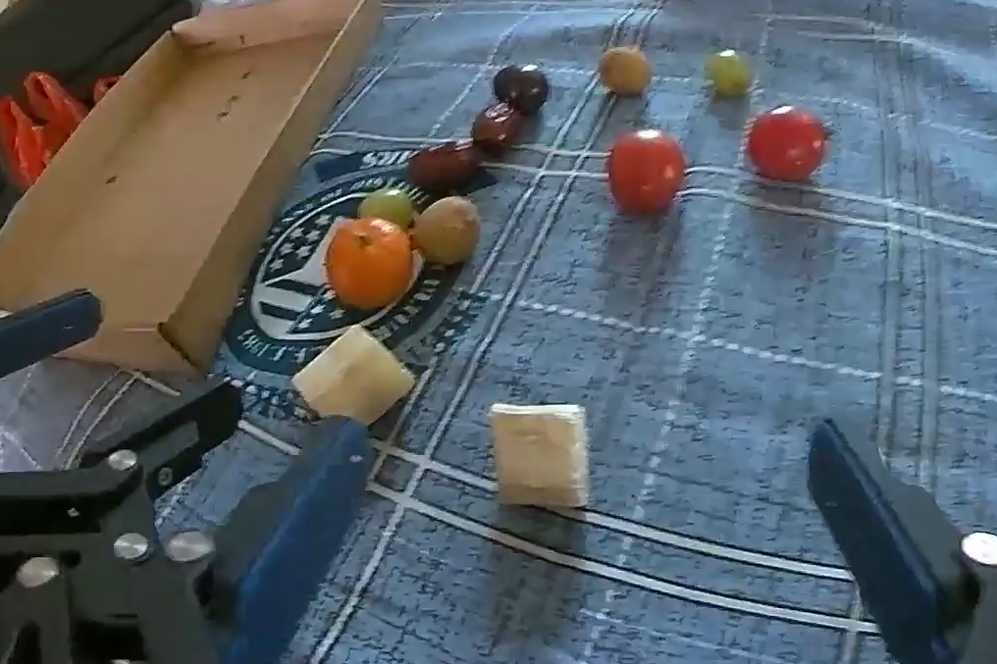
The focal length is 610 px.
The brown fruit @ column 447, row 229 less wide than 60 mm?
yes
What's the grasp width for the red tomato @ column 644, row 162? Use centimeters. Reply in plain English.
Measured across, the red tomato @ column 644, row 162 comes to 2.9 cm.
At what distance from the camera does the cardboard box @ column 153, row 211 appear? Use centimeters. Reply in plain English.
The distance between the lens and the cardboard box @ column 153, row 211 is 28.1 cm.
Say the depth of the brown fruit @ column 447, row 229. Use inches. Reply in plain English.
The brown fruit @ column 447, row 229 is at a depth of 8.8 in.
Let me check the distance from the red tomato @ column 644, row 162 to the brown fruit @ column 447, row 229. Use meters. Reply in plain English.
The actual distance between the red tomato @ column 644, row 162 and the brown fruit @ column 447, row 229 is close to 0.078 m.
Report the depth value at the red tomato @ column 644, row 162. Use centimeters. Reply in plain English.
The camera is separated from the red tomato @ column 644, row 162 by 22.6 cm.
